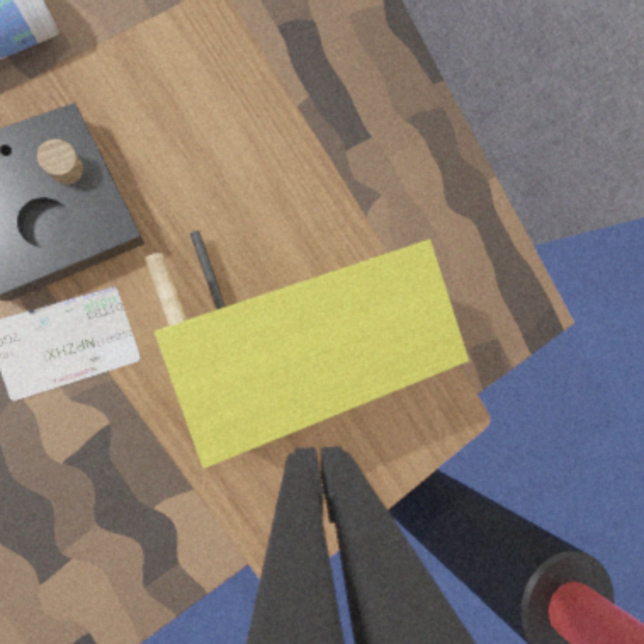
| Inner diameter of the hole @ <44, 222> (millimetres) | 32 |
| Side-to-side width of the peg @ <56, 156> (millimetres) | 21 |
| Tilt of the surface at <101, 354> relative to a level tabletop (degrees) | 0 |
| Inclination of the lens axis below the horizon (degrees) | 74 |
